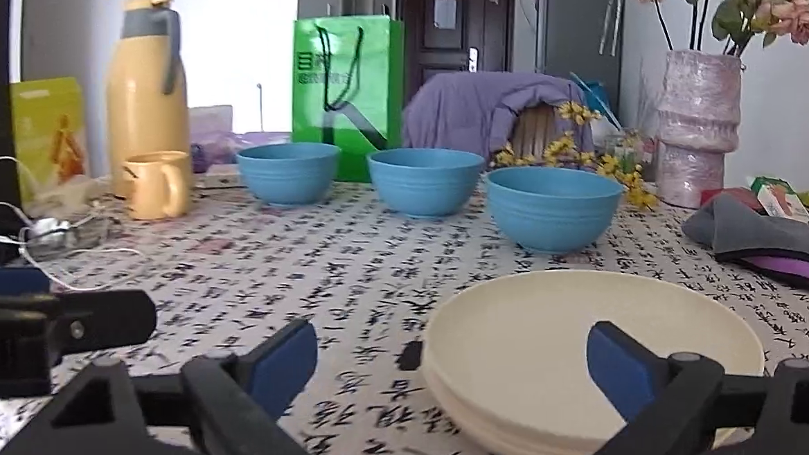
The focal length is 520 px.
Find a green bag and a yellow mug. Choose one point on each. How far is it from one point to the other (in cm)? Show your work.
Green bag: pixel (346, 95), depth ~ 79.4 cm
Yellow mug: pixel (158, 177), depth ~ 57.3 cm
Offset in the image plane ~ 24.5 cm
Depth offset = 79.4 - 57.3 = 22.1 cm
Distance = sqrt(offset in the image plane**2 + depth offset**2) = sqrt(24.5**2 + 22.1**2) = 33.0 cm
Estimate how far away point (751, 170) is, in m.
1.22
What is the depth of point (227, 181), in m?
0.77
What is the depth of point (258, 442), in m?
0.06
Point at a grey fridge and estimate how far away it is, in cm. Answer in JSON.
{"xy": [569, 14], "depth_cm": 308.4}
